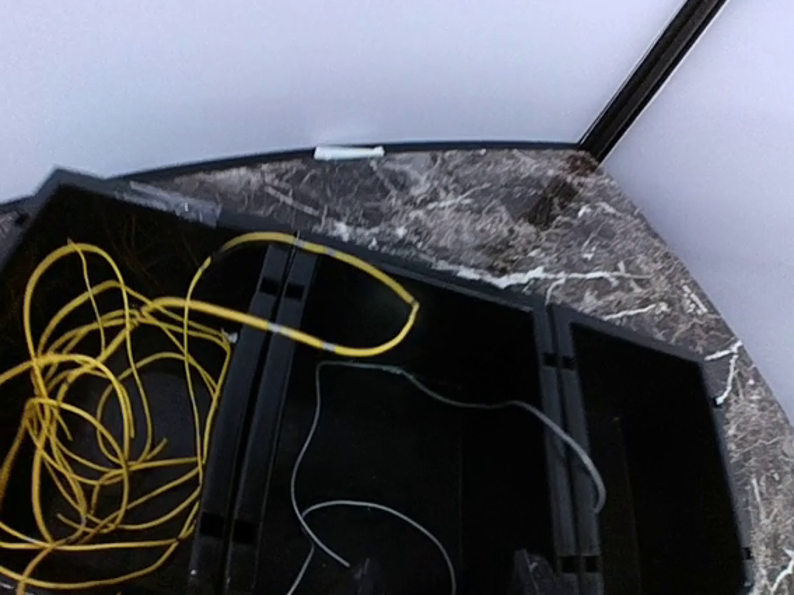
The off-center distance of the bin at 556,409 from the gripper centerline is 4.7 centimeters to the right.
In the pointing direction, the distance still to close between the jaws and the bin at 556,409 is 10.0 centimeters.
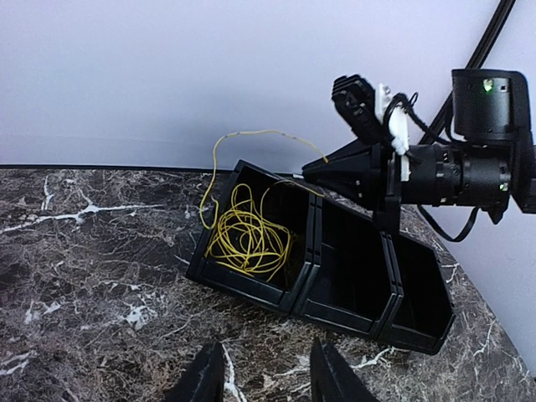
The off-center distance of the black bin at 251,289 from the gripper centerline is 1.3 centimeters to the left.
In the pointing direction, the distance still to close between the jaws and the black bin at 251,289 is 17.3 centimeters.
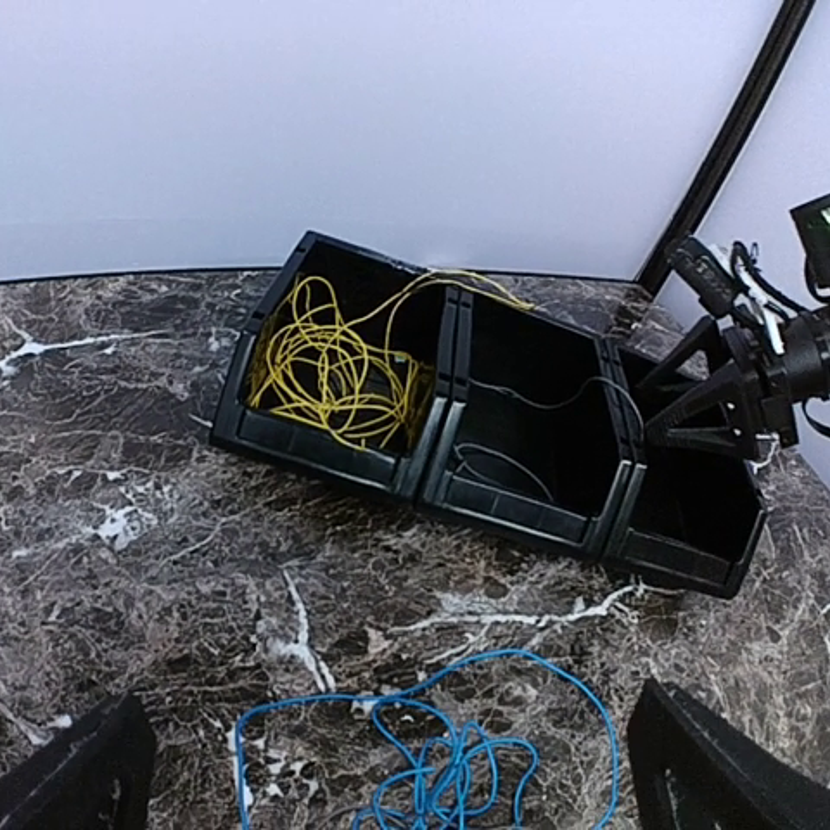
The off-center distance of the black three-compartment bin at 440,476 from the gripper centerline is 3.0 centimeters to the right.
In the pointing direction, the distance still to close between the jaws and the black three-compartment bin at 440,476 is 22.6 centimeters.
